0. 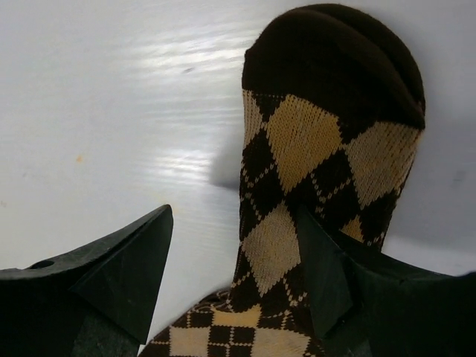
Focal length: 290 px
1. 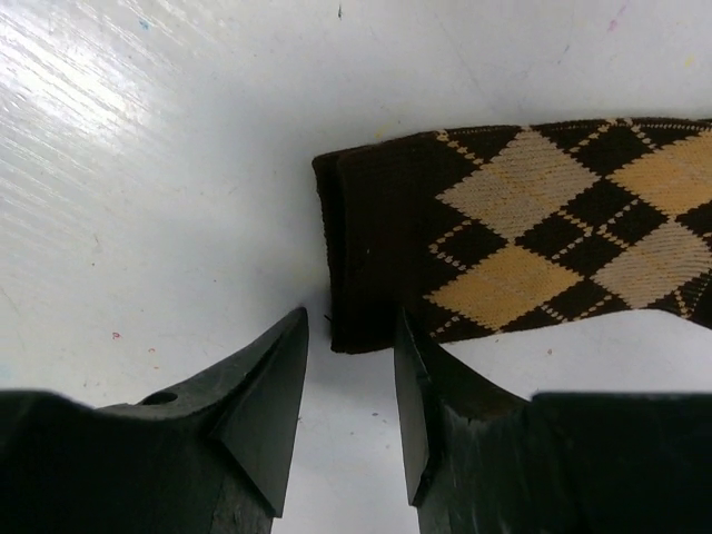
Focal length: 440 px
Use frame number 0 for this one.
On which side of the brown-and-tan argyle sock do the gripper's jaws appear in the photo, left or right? left
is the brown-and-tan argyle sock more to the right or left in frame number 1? right
